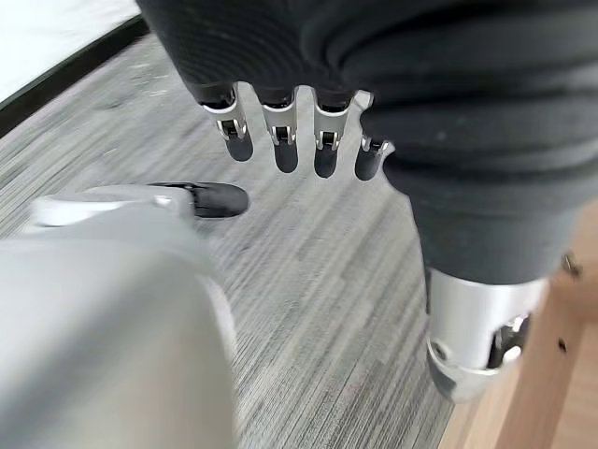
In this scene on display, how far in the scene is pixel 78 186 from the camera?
481mm

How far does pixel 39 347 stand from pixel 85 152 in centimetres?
46.6

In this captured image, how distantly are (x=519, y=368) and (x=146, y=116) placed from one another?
1.007m

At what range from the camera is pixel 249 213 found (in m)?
0.568

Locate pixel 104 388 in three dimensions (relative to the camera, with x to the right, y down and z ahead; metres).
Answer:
(-0.102, 0.075, 0.148)

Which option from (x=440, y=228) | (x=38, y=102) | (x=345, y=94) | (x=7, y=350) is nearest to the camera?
(x=440, y=228)

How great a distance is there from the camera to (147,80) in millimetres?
536

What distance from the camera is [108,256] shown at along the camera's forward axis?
0.202 metres

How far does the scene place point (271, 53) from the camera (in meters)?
0.063

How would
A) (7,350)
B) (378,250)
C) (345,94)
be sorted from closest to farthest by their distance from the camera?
(345,94)
(7,350)
(378,250)

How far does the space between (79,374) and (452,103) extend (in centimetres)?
18.7

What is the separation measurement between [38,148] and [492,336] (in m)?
0.643

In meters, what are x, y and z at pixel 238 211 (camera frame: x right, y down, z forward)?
(-0.127, -0.056, 0.557)

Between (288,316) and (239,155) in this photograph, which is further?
(288,316)

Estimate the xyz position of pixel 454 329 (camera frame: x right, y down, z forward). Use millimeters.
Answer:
(33, 20, 65)

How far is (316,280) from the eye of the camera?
60.4cm

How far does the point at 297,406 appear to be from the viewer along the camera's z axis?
1.835ft

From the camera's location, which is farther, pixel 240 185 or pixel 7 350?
pixel 240 185

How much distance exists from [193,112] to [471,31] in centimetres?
60.7

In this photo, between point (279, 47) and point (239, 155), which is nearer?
point (279, 47)

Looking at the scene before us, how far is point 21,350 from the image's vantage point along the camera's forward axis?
13.9 centimetres

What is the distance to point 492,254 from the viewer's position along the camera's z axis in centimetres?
5.2
